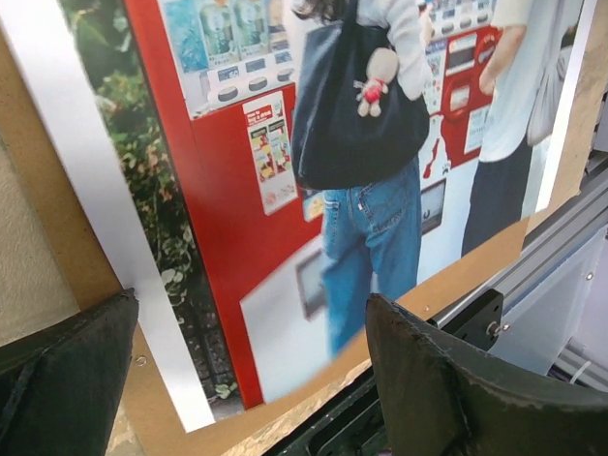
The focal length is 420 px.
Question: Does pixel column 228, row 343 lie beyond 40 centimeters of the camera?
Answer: no

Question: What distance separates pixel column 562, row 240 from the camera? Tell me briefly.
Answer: Pixel column 562, row 240 sits about 39.6 centimeters away.

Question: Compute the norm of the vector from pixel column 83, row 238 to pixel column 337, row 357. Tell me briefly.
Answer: Roughly 16.6 centimeters.

